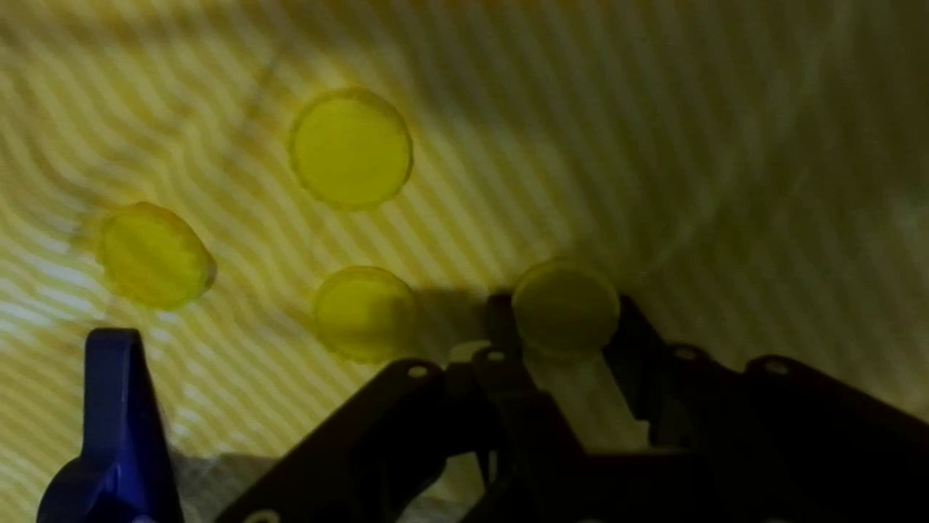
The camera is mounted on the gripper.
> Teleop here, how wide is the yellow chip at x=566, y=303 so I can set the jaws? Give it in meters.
about 0.033 m
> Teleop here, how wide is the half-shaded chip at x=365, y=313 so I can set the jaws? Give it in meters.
about 0.034 m
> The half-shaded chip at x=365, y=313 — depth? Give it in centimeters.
about 16.5 cm
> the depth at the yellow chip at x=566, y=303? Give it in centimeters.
about 15.6 cm
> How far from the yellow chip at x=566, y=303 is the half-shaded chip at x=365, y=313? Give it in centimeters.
about 6.1 cm
